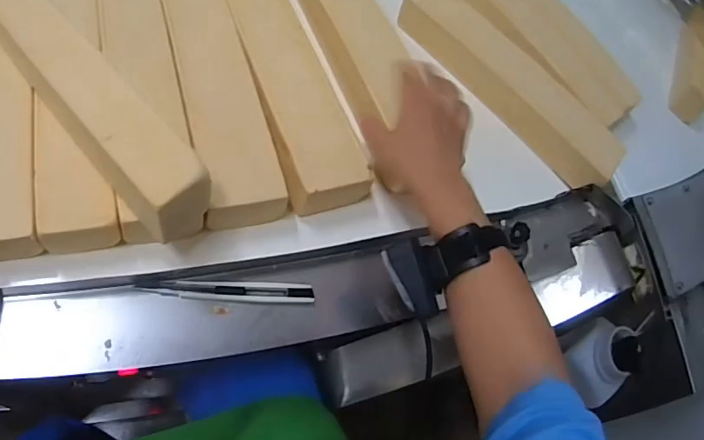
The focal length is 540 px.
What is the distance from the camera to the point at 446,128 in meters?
0.511

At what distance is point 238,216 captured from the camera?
1.632 feet

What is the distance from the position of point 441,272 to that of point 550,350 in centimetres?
11.8

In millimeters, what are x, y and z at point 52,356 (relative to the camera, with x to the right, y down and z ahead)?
(-257, 130, 412)

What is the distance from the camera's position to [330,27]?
63.1cm

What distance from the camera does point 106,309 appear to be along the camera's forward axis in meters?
0.442

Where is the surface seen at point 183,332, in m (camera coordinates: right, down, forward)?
(-0.146, 0.103, 0.456)

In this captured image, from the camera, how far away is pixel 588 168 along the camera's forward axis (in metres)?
0.637

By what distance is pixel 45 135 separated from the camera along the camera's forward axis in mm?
451

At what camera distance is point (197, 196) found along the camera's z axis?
41.0cm

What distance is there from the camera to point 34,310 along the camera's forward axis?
16.68 inches

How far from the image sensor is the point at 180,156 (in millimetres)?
389

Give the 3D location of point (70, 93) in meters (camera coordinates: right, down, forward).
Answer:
(-0.227, -0.102, 0.384)

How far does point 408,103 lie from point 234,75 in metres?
0.187
